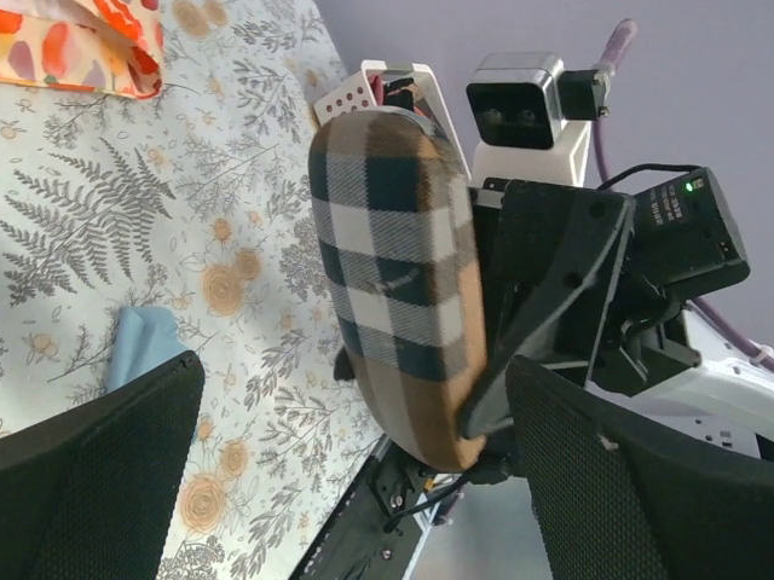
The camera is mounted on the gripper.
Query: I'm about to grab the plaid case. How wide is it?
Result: Approx. 0.058 meters
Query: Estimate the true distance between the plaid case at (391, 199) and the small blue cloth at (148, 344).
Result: Approx. 0.274 meters
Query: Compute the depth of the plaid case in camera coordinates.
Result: Approx. 0.164 meters
